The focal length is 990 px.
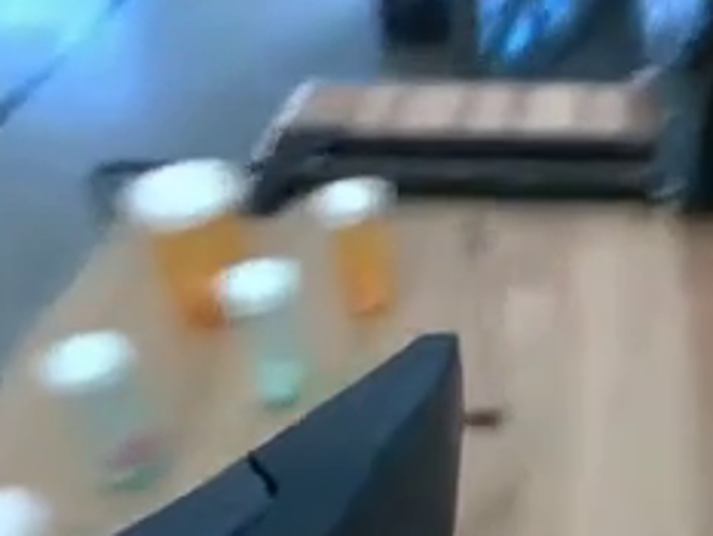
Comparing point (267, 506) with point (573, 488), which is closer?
point (267, 506)

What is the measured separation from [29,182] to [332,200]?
2.267m

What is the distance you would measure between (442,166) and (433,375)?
2.398ft

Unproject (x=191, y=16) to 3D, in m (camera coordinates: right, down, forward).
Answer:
(-0.505, -0.793, 3.234)

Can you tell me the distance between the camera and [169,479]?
16.41 inches

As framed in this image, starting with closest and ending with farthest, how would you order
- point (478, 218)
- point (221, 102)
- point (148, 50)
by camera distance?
point (478, 218) < point (221, 102) < point (148, 50)

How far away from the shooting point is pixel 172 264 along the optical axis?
464 mm

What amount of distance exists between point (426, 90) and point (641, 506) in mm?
495

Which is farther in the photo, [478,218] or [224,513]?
[478,218]

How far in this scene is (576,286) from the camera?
69.2 centimetres

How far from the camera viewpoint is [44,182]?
100.91 inches

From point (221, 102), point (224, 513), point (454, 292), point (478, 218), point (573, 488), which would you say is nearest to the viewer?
point (224, 513)

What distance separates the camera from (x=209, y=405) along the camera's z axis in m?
0.443

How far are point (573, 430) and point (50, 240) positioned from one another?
1956mm

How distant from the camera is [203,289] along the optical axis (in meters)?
0.474

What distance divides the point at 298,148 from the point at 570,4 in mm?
2086

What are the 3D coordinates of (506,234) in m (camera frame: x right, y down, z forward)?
(0.116, -0.026, 0.753)

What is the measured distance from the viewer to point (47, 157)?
8.707 feet

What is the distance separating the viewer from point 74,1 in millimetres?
3414

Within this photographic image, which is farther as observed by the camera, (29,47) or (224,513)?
(29,47)

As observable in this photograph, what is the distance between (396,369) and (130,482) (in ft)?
1.106

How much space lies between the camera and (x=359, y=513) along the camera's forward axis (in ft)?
0.234

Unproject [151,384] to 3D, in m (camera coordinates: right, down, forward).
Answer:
(-0.085, 0.050, 0.459)
